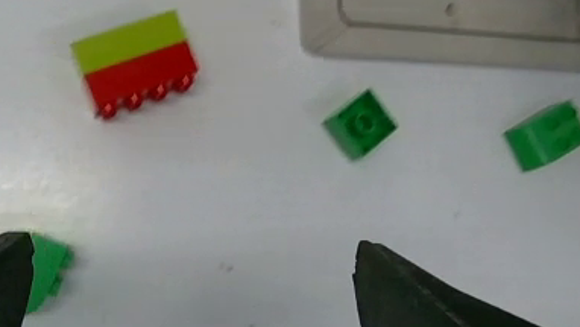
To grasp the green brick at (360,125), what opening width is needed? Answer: 0.037 m
